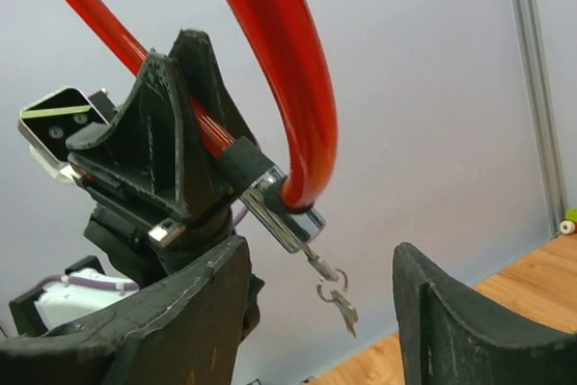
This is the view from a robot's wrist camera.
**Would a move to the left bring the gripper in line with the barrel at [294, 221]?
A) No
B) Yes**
B

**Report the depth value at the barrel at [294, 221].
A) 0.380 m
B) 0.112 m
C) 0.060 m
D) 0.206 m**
D

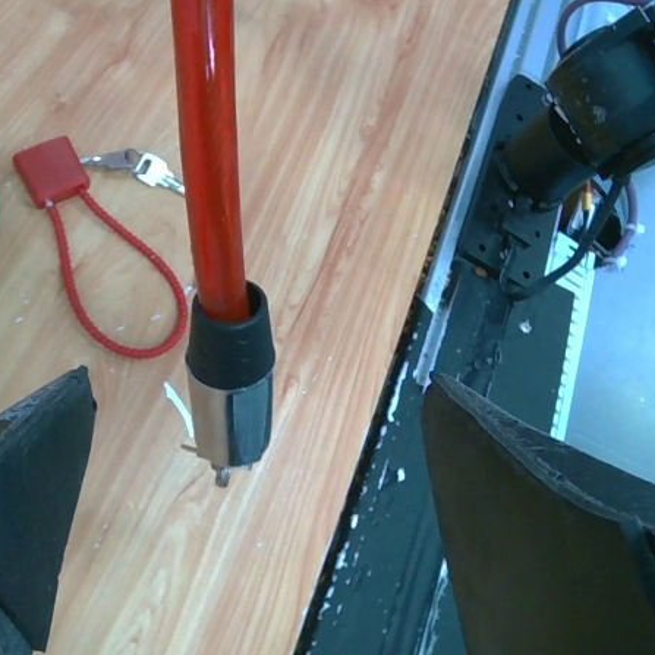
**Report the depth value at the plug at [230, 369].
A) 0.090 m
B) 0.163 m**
B

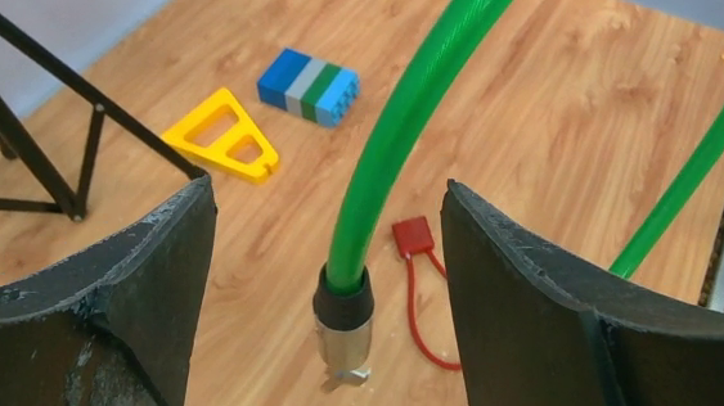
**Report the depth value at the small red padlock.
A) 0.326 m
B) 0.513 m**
B

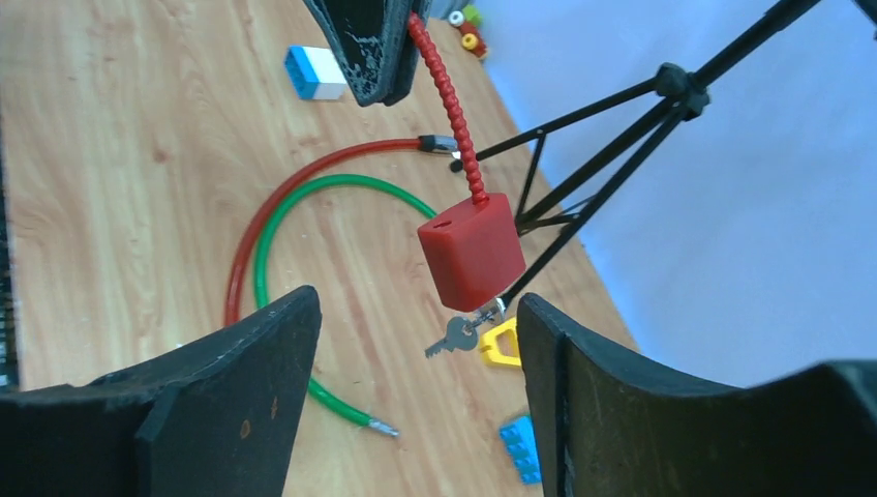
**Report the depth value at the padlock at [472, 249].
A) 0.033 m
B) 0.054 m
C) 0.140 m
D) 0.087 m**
C

